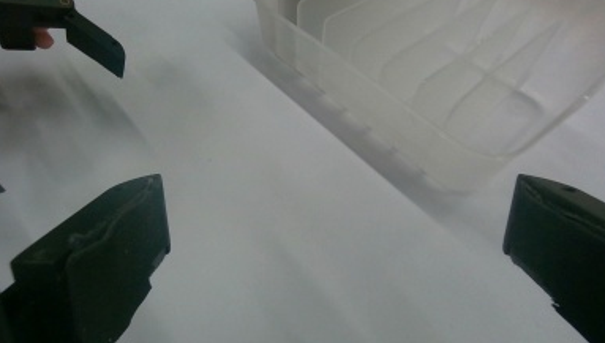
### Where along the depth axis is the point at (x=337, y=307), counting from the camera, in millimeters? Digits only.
188

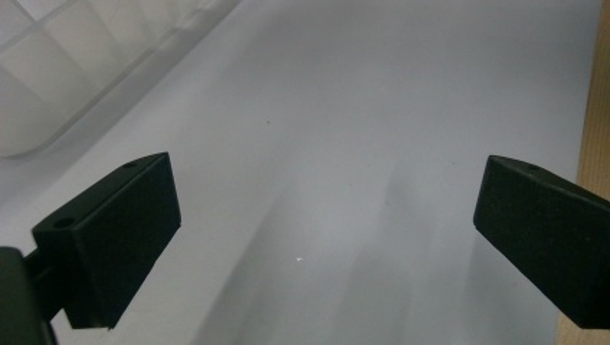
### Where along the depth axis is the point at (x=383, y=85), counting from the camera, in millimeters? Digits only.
176

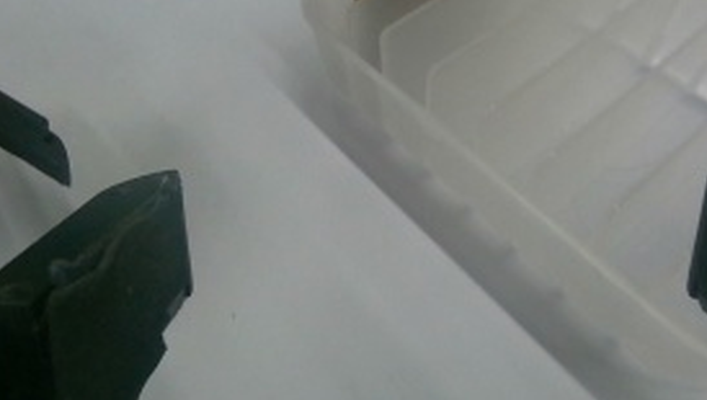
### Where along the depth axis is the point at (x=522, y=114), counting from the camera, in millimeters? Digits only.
258

